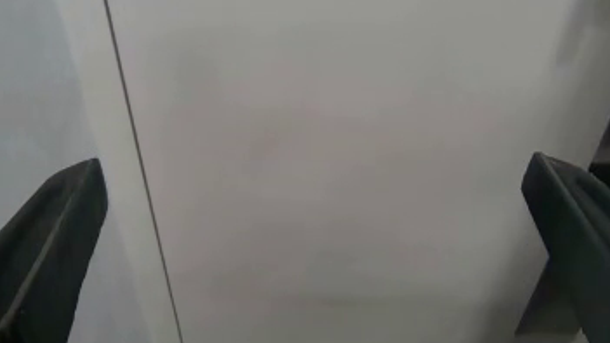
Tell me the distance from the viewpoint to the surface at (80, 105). 42.0 centimeters
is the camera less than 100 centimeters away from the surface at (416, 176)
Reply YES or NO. YES
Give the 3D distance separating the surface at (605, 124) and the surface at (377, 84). 20.3 centimeters
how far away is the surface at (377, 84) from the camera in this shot 44.8 centimeters
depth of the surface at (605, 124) 48.9 centimeters
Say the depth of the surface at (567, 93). 46.6 centimeters
